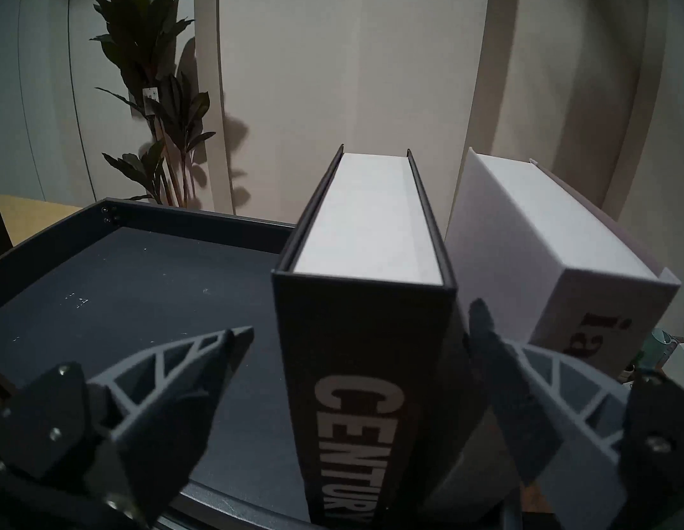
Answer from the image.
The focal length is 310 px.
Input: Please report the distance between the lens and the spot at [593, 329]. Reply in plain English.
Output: 3.8 inches.
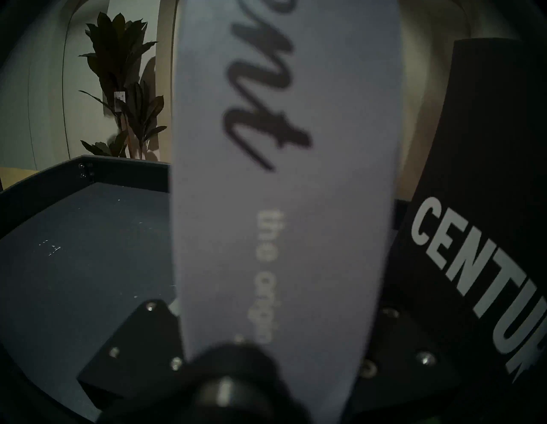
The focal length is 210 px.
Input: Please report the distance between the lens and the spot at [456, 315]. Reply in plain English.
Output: 3.5 inches.
